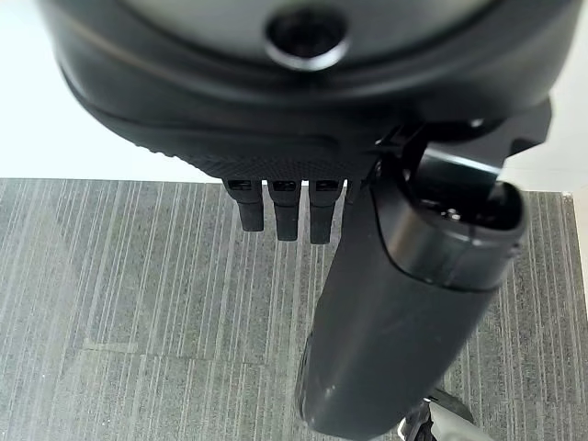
Operator: Which sits in front relative to the camera, point (136, 322) or point (442, 303)?
Robot: It looks like point (442, 303) is nearer.
Operator: From the camera, how far is point (465, 340)?
Robot: Approximately 7.2 centimeters.
Operator: How far is point (136, 322) located from point (542, 220)?
Robot: approx 89.9 centimeters
Operator: Pick the nearer of point (542, 220) and point (565, 144).
Robot: Point (565, 144) is closer.
Operator: What is the depth value of point (544, 258)?
Robot: Roughly 58.6 centimeters from the viewpoint.
Operator: How far away from the viewer does point (124, 250) sit?
Robot: The depth is 63.1 centimeters.
